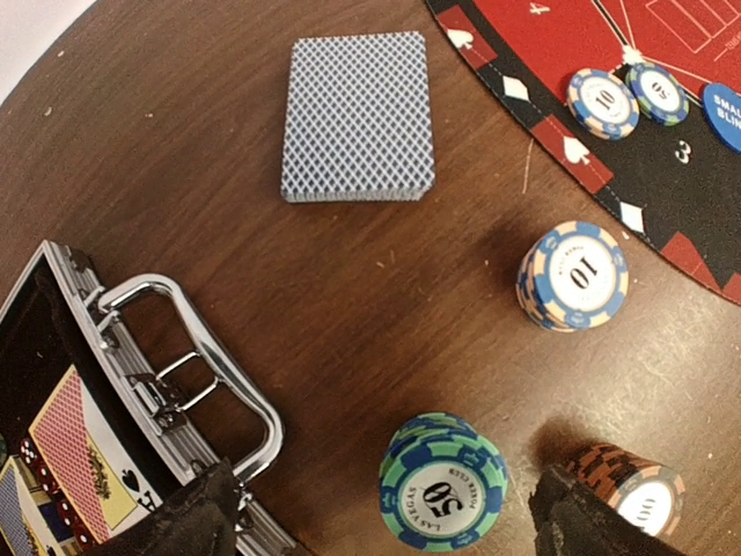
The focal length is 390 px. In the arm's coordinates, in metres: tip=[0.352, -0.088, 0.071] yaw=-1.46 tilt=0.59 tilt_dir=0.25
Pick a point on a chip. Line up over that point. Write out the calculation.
Chip: pixel (603, 104)
Spot straight below the gripper: (391, 468)
Offset right in the picture ≈ 0.103 m
Offset up in the picture ≈ 0.154 m
Picture right, in the arm's axes = (cos(yaw), sin(yaw)) = (cos(-1.46), sin(-1.46)) = (0.111, -0.994)
Picture up, in the arm's axes = (-sin(yaw), cos(yaw)) = (0.994, 0.111)
Move = offset right * picture right + offset up * picture up = 0.103 * (0.111, -0.994) + 0.154 * (0.994, 0.111) = (0.165, -0.085) m
Target = tip + move = (0.352, -0.088) + (0.165, -0.085) = (0.517, -0.173) m
Length of the move = sqrt(0.165^2 + (-0.085)^2) = 0.186 m
Already lined up (within 0.02 m)? 0.186 >= 0.02, so no
